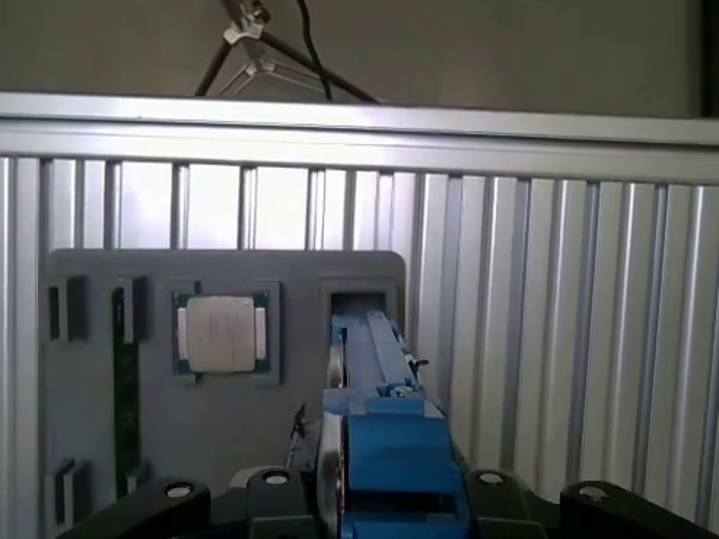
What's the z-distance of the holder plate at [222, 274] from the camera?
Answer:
13 in
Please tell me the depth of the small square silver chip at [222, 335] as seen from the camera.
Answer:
12 in
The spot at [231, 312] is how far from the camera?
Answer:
12 in
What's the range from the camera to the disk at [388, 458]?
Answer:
4 in
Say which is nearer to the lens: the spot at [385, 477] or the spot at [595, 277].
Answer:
The spot at [385, 477]
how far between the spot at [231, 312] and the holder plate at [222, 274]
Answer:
1 in
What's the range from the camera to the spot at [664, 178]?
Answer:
13 in
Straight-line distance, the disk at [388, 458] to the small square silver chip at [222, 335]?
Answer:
9 in
